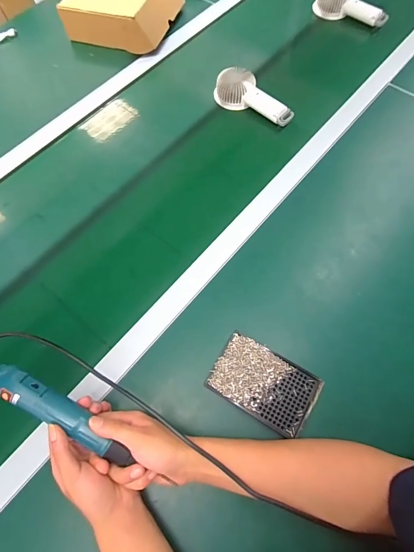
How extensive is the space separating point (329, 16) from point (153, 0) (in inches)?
16.85

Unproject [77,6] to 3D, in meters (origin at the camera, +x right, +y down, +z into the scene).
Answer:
(-0.296, -0.616, 0.707)

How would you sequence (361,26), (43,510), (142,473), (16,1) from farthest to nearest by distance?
(16,1) → (361,26) → (43,510) → (142,473)

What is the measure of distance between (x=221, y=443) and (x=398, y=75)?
83.4cm

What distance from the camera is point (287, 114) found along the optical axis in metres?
0.624

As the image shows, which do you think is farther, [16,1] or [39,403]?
[16,1]

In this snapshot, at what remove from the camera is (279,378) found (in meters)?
0.429

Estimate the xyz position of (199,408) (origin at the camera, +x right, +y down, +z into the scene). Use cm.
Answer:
(-1.1, 19.0, 44.2)

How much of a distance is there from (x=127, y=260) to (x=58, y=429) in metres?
0.263

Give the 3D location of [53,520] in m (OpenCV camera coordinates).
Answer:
(-0.202, 0.322, 0.407)

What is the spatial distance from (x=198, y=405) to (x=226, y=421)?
0.145 ft

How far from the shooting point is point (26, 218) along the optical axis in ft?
1.891

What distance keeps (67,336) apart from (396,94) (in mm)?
799

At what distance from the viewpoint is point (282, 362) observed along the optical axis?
43.4 cm

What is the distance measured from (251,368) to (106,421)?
0.635 ft

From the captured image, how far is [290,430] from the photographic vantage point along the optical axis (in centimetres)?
40.3

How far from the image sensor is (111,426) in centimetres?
34.9

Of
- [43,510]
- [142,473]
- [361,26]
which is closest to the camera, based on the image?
[142,473]

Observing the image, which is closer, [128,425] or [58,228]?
[128,425]

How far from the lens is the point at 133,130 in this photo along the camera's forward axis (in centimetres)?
65.2

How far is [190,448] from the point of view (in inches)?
14.00

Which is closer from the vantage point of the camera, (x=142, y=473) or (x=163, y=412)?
(x=142, y=473)

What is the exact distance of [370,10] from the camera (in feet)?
2.376
